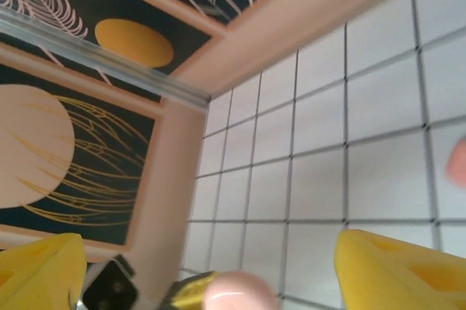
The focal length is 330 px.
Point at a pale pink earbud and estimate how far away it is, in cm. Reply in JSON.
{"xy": [239, 293], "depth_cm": 19.9}
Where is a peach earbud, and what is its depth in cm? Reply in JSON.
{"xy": [455, 168], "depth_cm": 29.5}
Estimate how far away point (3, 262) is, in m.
0.07
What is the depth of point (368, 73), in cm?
43.5
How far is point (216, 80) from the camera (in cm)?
80.6
